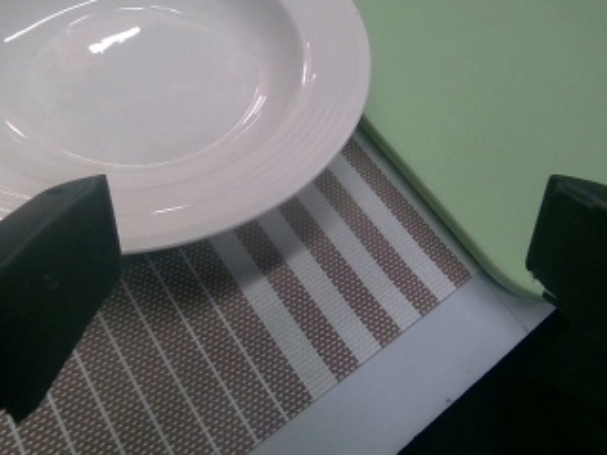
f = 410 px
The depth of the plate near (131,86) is 19.5 cm.
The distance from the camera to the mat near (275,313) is 16.2 cm.
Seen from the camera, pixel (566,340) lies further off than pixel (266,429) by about 3.5 cm.
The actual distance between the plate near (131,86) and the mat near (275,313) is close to 12.9 cm.
